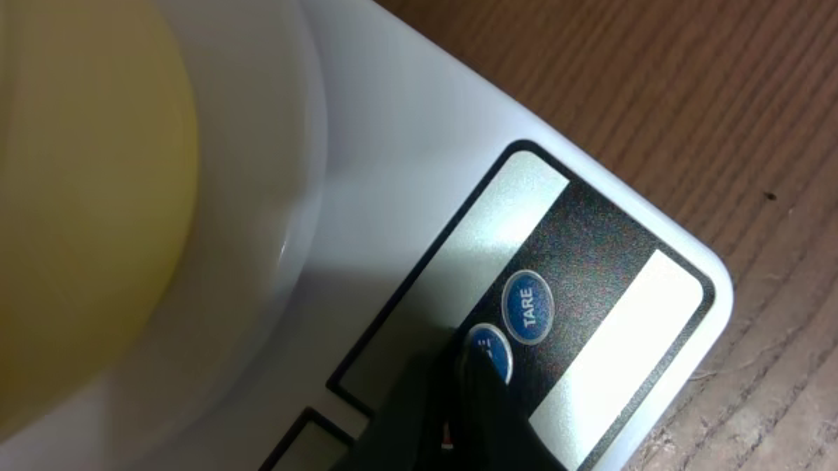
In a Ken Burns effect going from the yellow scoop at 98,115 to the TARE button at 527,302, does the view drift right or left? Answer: right
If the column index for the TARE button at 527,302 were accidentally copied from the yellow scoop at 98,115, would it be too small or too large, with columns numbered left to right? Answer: too small
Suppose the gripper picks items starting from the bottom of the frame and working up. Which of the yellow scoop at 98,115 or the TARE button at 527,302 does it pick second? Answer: the yellow scoop
